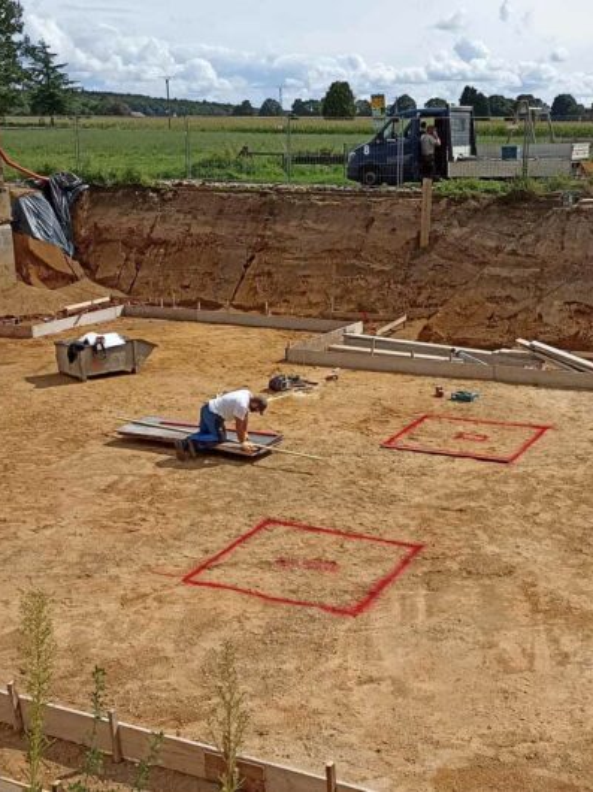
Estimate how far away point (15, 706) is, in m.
7.434
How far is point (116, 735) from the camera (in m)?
7.008
